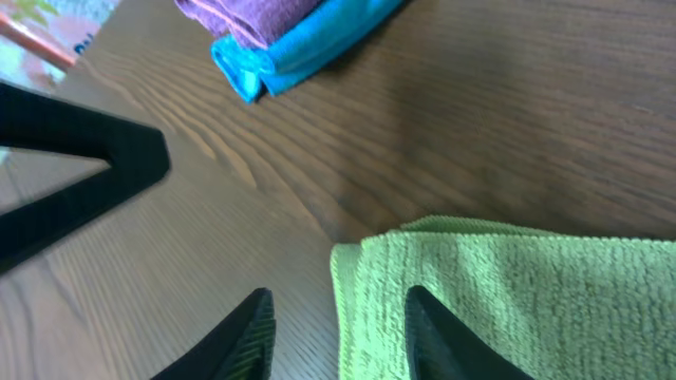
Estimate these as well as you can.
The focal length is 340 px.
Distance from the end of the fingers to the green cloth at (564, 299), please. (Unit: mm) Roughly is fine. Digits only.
83

